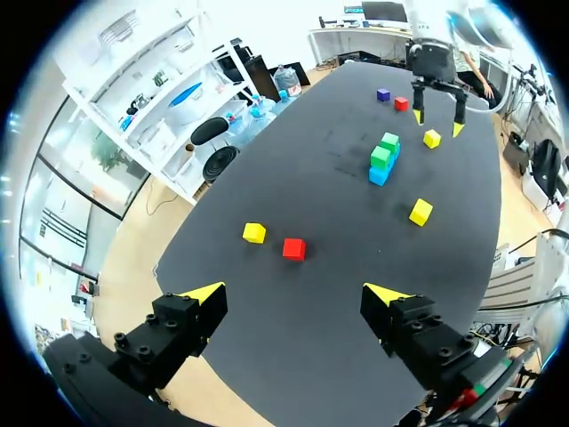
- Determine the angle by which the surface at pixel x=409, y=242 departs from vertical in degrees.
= 90
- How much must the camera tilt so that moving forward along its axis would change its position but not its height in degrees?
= 56
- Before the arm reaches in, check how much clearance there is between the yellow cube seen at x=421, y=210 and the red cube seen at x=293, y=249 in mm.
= 190
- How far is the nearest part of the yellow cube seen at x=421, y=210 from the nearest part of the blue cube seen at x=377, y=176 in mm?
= 76
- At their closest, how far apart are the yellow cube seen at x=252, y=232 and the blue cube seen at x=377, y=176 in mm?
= 225
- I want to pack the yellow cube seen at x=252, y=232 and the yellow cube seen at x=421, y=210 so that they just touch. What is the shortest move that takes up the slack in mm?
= 270
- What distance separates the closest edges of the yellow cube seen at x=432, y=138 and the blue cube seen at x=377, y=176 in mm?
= 148
